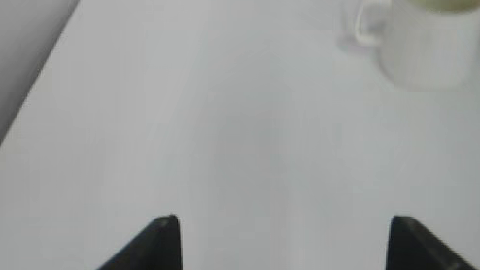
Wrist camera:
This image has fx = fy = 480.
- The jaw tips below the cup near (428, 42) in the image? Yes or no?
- Yes
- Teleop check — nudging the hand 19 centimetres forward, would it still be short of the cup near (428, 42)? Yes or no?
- Yes
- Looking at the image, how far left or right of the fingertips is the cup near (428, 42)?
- Right by 13.3 centimetres
